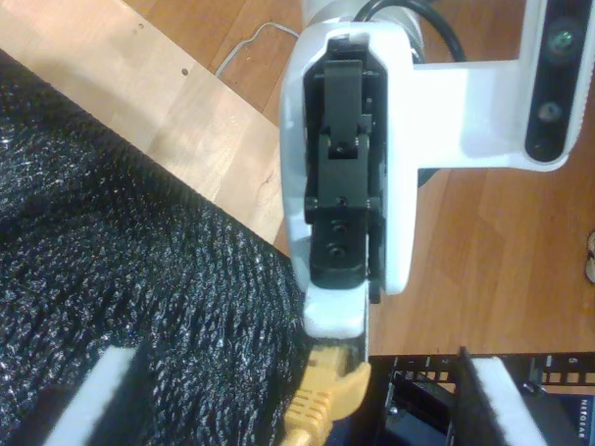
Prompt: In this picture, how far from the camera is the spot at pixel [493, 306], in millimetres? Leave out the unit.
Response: 2201

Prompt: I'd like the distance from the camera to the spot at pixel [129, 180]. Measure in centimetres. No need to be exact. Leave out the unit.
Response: 49

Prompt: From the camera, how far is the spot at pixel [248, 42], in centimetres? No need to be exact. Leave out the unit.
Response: 170

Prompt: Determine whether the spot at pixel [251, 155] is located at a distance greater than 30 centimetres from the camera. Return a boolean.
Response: True

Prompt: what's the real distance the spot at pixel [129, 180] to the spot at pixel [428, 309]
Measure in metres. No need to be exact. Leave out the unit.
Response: 1.62

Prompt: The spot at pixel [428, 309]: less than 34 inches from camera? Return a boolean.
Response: False

